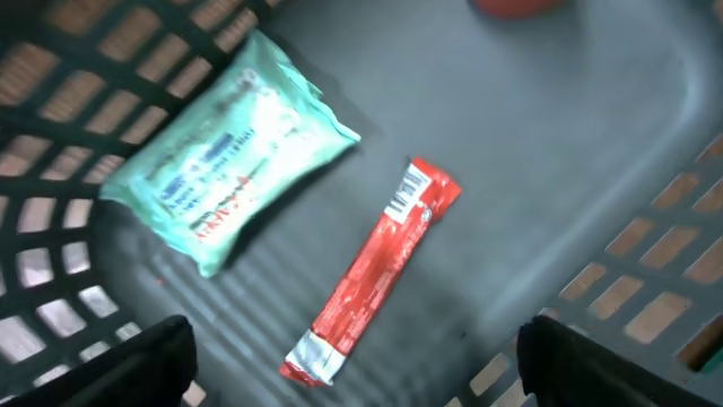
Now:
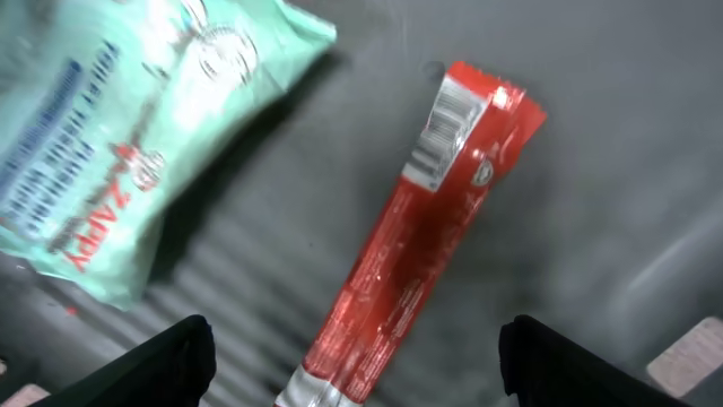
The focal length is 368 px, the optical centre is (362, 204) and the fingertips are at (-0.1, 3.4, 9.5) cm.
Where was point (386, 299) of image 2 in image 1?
[368, 284]
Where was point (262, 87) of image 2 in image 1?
[319, 158]
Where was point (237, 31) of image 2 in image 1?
[313, 130]
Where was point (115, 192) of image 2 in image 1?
[235, 200]
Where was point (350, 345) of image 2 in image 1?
[343, 314]
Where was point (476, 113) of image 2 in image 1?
[424, 184]
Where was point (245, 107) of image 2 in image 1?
[308, 167]
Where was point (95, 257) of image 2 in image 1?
[211, 235]
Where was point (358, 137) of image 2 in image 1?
[361, 190]
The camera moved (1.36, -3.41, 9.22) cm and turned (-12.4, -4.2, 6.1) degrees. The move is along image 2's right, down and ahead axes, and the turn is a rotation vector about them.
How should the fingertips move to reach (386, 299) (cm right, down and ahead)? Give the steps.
Same point in image 1: (368, 284)
Lens distortion: small
Without the rotation = (368, 284) rotated by (12.4, 4.2, -6.1) degrees = (399, 201)
Parallax in y = 201 − 299 = -98 px
Pixels from centre = 201 − 204 = -3 px
Depth = (focal length × move down − pixels from centre × move ahead) ÷ parallax = (368 × (-3.41) − (-3) × 9.22) ÷ (-98) = (-1254.88 − (-27.66)) ÷ (-98) = -1227.22 ÷ (-98) = 12.5 cm
Right of the camera = (x − centre x) × depth ÷ focal length = (386 − 362) × 12.5 ÷ 368 = 0.8 cm
Down from the camera = (y − centre y) × depth ÷ focal length = (299 − 204) × 12.5 ÷ 368 = 3.2 cm
Offset = (right, down, depth) − fingertips = (0.8, 3.2, 12.5) − (-0.1, 3.4, 9.5) = (0.9, -0.2, 3.0) cm
Between the fingers? no
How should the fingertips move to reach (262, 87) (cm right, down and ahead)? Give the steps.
Same point in image 1: (319, 158)
Lens distortion: small
Without the rotation = (319, 158) rotated by (12.4, 4.2, -6.1) degrees = (335, 78)
Parallax in x = 335 − 262 = 73 px
Pixels from centre = 335 − 362 = -27 px
Depth = (focal length × move right − pixels from centre × move ahead) ÷ parallax = (368 × 1.36 − (-27) × 9.22) ÷ 73 = (500.48 − (-248.94)) ÷ 73 = 749.42 ÷ 73 = 10.3 cm
Right of the camera = (x − centre x) × depth ÷ focal length = (262 − 362) × 10.3 ÷ 368 = -2.8 cm
Down from the camera = (y − centre y) × depth ÷ focal length = (87 − 204) × 10.3 ÷ 368 = -3.3 cm
Offset = (right, down, depth) − fingertips = (-2.8, -3.3, 10.3) − (-0.1, 3.4, 9.5) = (-2.7, -6.7, 0.8) cm
Between the fingers? no
